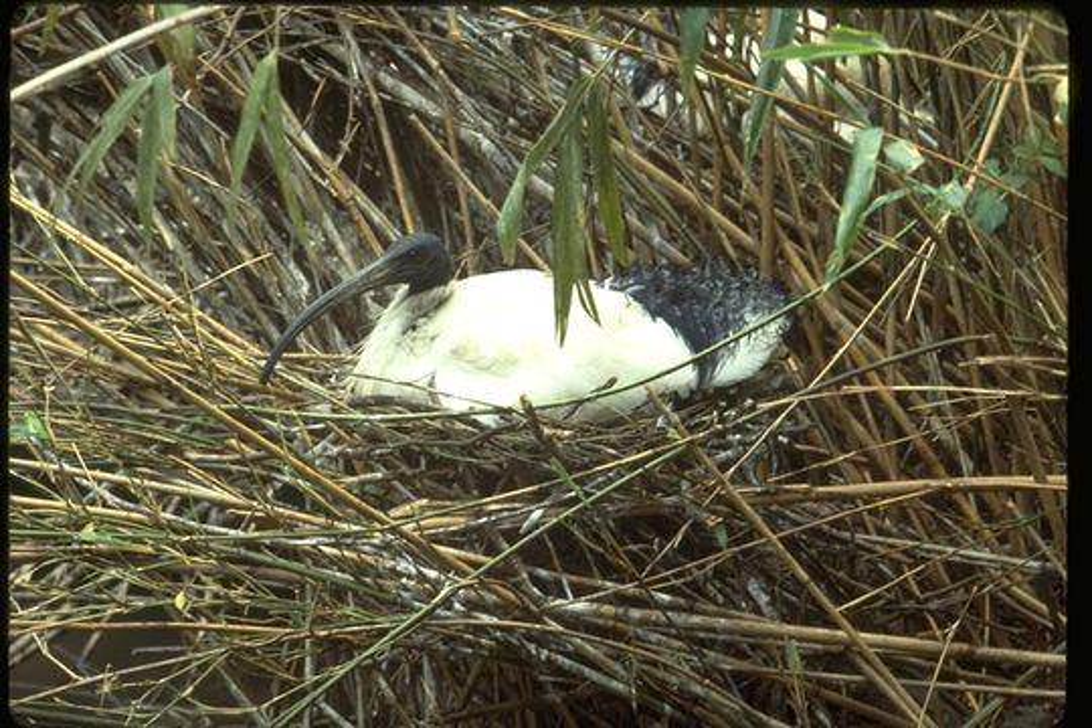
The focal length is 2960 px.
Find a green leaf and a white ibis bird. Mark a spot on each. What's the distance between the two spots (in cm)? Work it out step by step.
Green leaf: at (569, 229), depth ≈ 251.6 cm
White ibis bird: at (524, 342), depth ≈ 286.3 cm
Offset in the image plane ≈ 10.2 cm
Depth offset = 286.3 - 251.6 = 34.7 cm
Total distance = sqrt(offset in the image plane^2 + depth offset^2) = sqrt(10.2^2 + 34.7^2) = 36.2 cm
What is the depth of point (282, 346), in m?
2.836
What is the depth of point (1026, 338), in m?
2.647
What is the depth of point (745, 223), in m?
2.836
